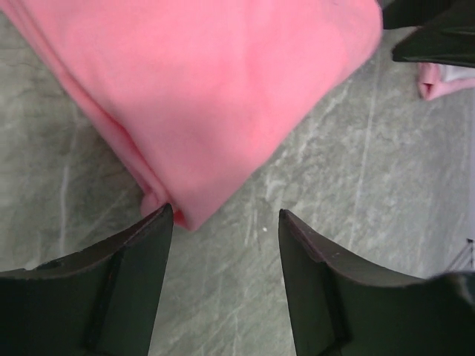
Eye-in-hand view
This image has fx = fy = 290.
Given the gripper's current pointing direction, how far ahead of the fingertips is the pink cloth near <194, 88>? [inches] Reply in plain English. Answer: 2.2in in the pointing direction.
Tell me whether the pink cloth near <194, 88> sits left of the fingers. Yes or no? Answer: Yes.
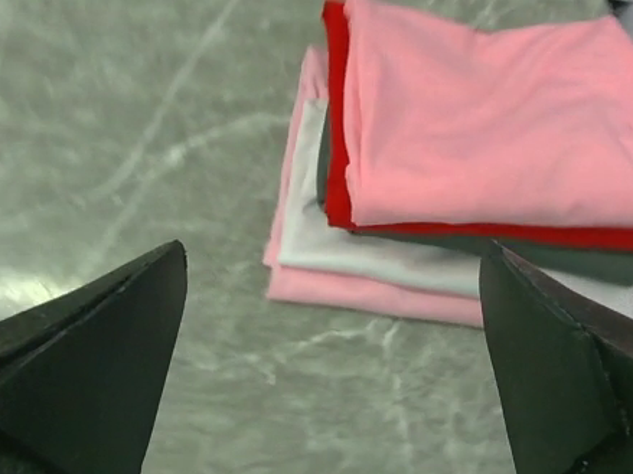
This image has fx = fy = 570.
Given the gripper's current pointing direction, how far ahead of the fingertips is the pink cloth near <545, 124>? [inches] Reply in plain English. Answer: 8.0in in the pointing direction.
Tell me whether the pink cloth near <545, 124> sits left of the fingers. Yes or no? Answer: No.
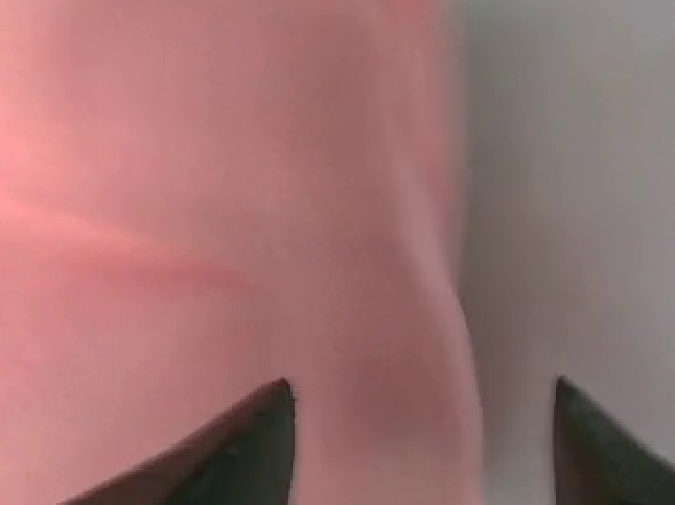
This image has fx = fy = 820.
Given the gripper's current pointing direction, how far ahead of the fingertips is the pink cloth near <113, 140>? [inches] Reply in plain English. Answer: 2.1in in the pointing direction.
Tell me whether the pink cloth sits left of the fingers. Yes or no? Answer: Yes.
